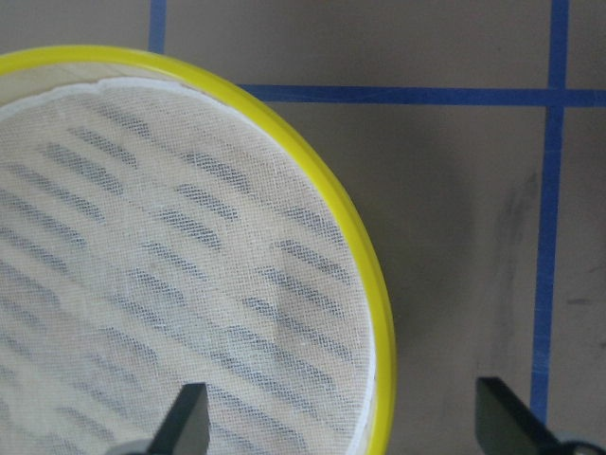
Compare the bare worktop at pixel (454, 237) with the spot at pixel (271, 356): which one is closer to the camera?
The spot at pixel (271, 356).
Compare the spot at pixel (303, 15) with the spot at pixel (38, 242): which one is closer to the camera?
The spot at pixel (38, 242).
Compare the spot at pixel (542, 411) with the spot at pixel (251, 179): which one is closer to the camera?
The spot at pixel (251, 179).
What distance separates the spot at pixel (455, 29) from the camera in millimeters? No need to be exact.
255 mm.
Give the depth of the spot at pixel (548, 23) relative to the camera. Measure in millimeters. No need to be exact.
250 mm.
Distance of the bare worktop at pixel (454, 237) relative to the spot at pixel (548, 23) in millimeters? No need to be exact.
134 mm.
